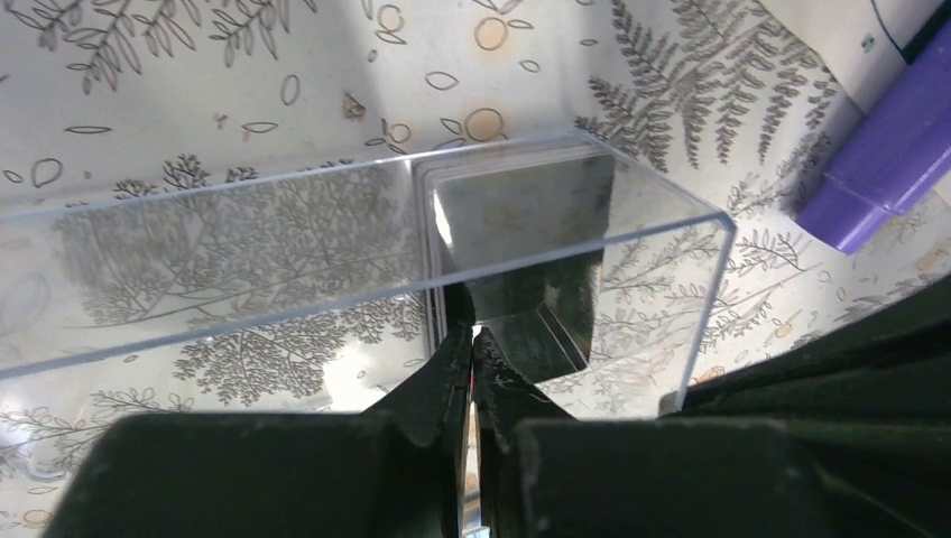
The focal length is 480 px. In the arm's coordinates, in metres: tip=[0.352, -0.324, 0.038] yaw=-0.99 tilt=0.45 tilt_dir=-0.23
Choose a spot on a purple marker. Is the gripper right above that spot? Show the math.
Purple marker: at (889, 163)
Going straight down, the gripper lands at: (455, 305)
Error right in the image ≈ 0.155 m
Error up in the image ≈ 0.038 m
Image right, in the arm's axes = (cos(yaw), sin(yaw)) = (cos(-0.99), sin(-0.99)) = (0.549, -0.836)
Image up, in the arm's axes = (-sin(yaw), cos(yaw)) = (0.836, 0.549)
Move = error right × image right + error up × image up = 0.155 × (0.549, -0.836) + 0.038 × (0.836, 0.549) = (0.117, -0.109) m
Target = tip + move = (0.352, -0.324) + (0.117, -0.109) = (0.469, -0.433) m
Distance to move = √(0.117² + (-0.109)²) = 0.160 m
Lined up (within 0.02 m)? 0.160 ≥ 0.02, so no
